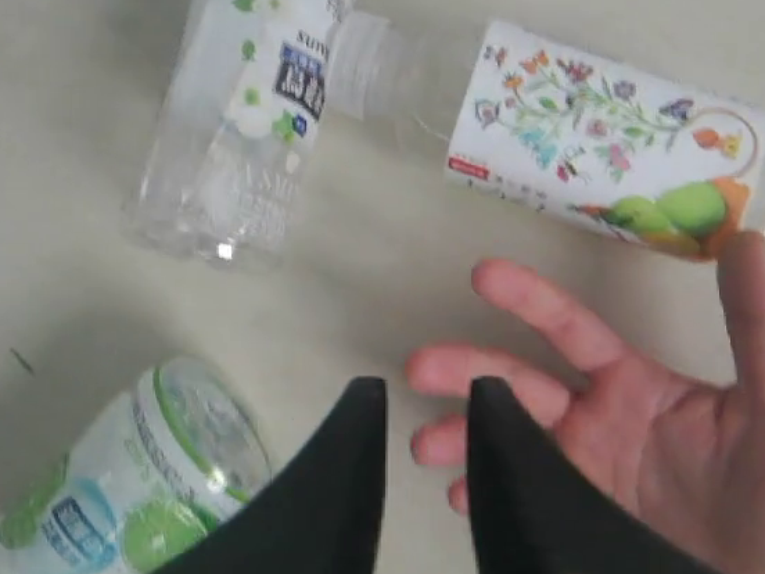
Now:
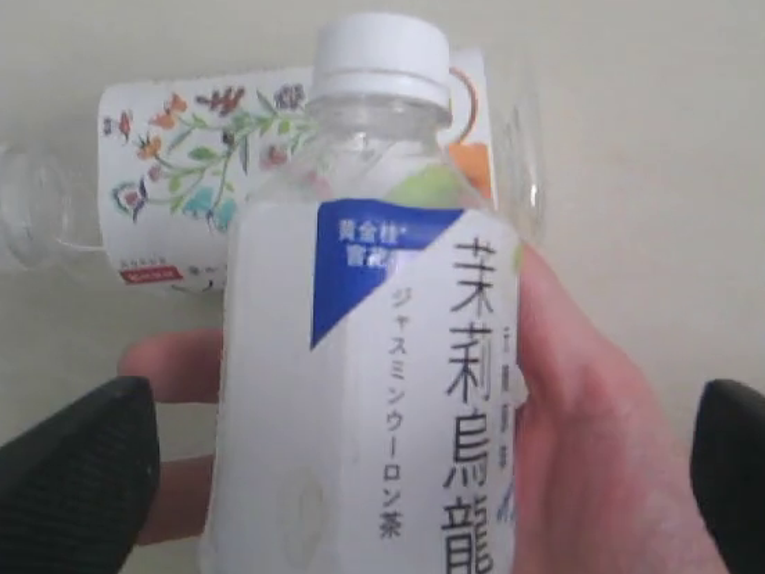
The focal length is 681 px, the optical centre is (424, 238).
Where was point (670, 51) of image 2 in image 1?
out of view
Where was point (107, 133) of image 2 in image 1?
[485, 58]
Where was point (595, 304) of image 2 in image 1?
hidden
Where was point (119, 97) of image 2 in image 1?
[501, 33]
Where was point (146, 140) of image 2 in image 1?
[512, 75]
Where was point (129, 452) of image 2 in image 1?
on the gripper
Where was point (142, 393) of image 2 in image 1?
on the gripper
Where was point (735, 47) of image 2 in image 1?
out of view
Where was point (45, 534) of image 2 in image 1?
on the gripper
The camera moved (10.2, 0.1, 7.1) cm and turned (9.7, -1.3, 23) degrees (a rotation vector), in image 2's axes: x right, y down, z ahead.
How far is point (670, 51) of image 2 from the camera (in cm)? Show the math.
Same point in image 1: out of view, so can't triangulate
Depth ~ 26.1 cm
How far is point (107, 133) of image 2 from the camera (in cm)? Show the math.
Same point in image 1: (485, 58)
Lens distortion: small
With the camera's turn undone = (485, 58) rotated by (-9.7, 1.3, -23) degrees = (448, 162)
Disparity in x = 448 - 107 = 341 px
Pixels from centre = 448 - 424 = 24 px
Depth = (focal length * move right - pixels from centre * move ahead) / disparity = (681 * 10.2 - 24 * 7.1) / 341 = (6946.2 - 170.4) / 341 = 6775.8 / 341 = 19.9 cm
